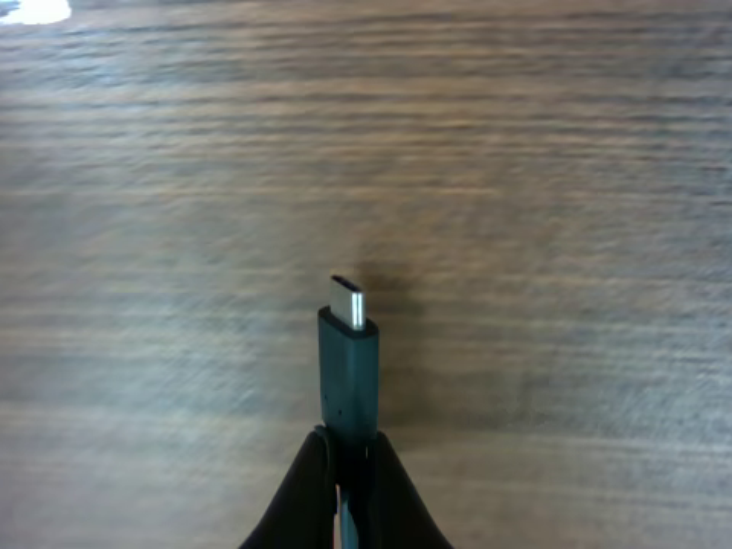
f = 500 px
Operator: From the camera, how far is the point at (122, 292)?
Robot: 91 mm
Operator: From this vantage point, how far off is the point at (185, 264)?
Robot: 88 mm
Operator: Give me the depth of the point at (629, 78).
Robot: 71 mm
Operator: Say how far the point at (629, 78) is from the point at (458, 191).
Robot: 28 mm
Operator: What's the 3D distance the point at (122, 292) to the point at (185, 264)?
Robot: 14 mm
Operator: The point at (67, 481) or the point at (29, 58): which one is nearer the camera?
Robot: the point at (29, 58)
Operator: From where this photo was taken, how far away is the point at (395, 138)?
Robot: 76 mm
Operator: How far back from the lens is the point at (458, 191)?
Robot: 79 mm
